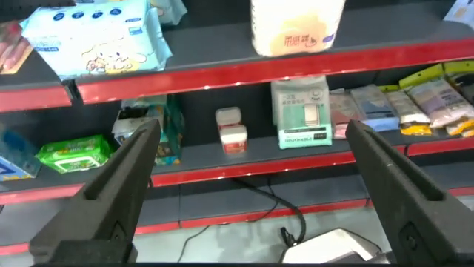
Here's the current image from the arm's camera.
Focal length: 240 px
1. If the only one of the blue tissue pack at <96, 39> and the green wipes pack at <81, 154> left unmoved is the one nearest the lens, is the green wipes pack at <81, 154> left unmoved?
No
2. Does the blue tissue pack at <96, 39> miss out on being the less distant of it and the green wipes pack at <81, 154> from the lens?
No
